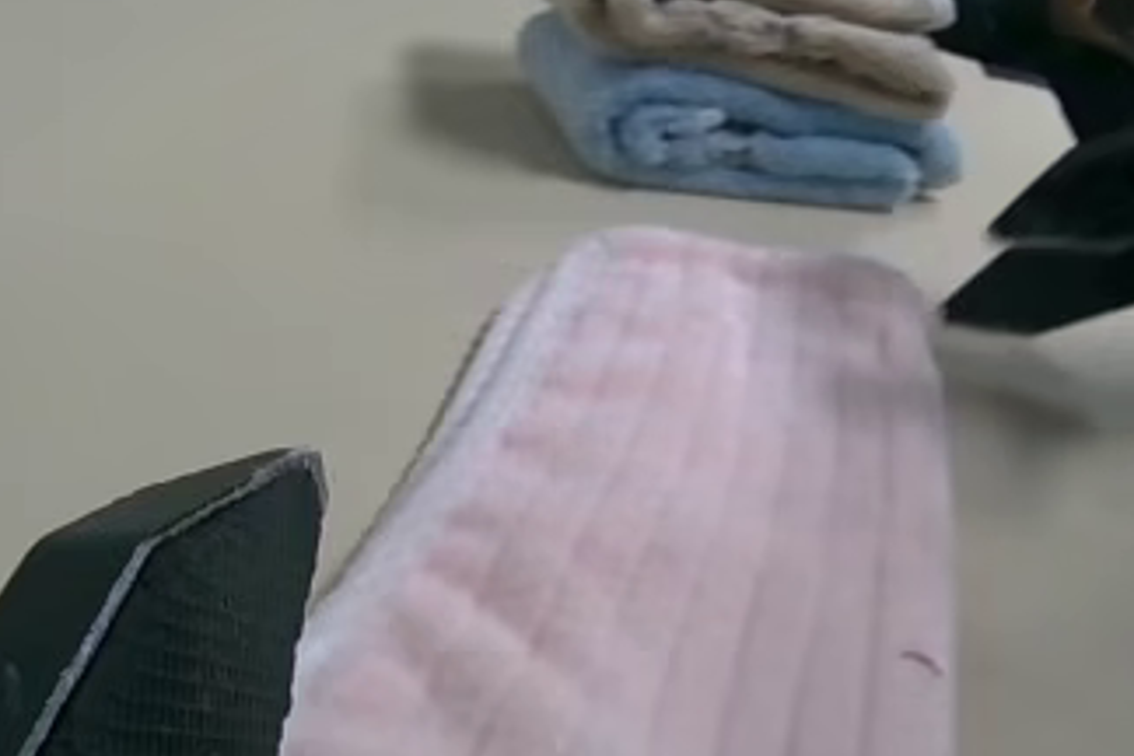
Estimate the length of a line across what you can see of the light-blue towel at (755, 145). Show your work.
Physical span ≈ 15.8 cm
Endpoints: (533, 82), (920, 192)
Span in pixels = √((920 − 533)² + (192 − 82)²) = 402 px
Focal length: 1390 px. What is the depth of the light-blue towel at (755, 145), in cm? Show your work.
Distance from the camera = focal length × physical span / span in pixels = 1390 × 15.8 / 402 = 54.6 cm
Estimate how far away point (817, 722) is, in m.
0.26
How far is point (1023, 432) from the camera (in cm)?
38.9
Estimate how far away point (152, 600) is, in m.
0.07
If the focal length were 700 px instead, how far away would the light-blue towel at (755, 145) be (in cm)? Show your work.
Distance from the camera = focal length × physical span / span in pixels = 700 × 15.8 / 402 = 27.5 cm
